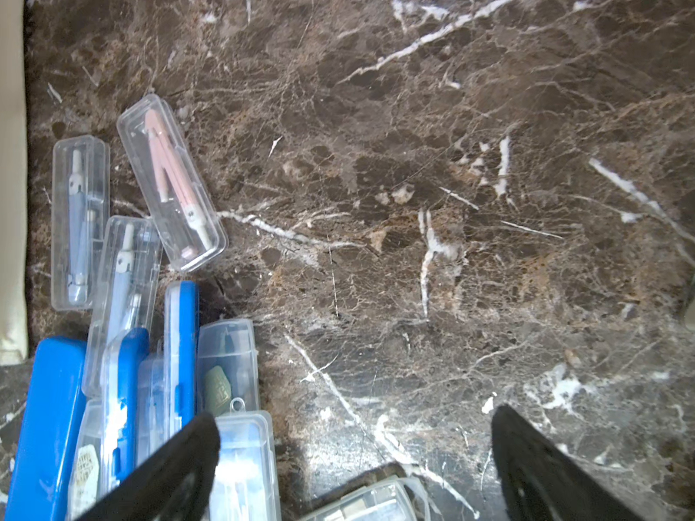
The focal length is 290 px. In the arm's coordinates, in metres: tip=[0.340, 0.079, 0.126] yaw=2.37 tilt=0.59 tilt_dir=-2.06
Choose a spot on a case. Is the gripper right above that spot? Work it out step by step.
Case: at (188, 225)
Going straight down, the gripper lands at: (384, 351)
Error right in the image ≈ -0.152 m
Error up in the image ≈ 0.086 m
Image right, in the arm's axes = (cos(yaw), sin(yaw)) = (cos(2.37), sin(2.37)) = (-0.717, 0.697)
Image up, in the arm's axes = (-sin(yaw), cos(yaw)) = (-0.697, -0.717)
Move = error right · image right + error up · image up = -0.152 · (-0.717, 0.697) + 0.086 · (-0.697, -0.717) = (0.049, -0.168) m
New position = tip + move = (0.340, 0.079) + (0.049, -0.168) = (0.389, -0.089) m
Length of the move = √(0.049² + (-0.168)²) = 0.175 m
Lined up (within 0.02 m)? 0.175 ≥ 0.02, so no
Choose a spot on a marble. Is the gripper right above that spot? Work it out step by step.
Marble: at (481, 174)
Going straight down, the gripper lands at: (384, 351)
Error right in the image ≈ 0.068 m
Error up in the image ≈ 0.116 m
Image right, in the arm's axes = (cos(yaw), sin(yaw)) = (cos(2.37), sin(2.37)) = (-0.717, 0.697)
Image up, in the arm's axes = (-sin(yaw), cos(yaw)) = (-0.697, -0.717)
Move = error right · image right + error up · image up = 0.068 · (-0.717, 0.697) + 0.116 · (-0.697, -0.717) = (-0.130, -0.036) m
New position = tip + move = (0.340, 0.079) + (-0.130, -0.036) = (0.210, 0.043) m
Length of the move = √((-0.130)² + (-0.036)²) = 0.135 m
Lined up (within 0.02 m)? 0.135 ≥ 0.02, so no
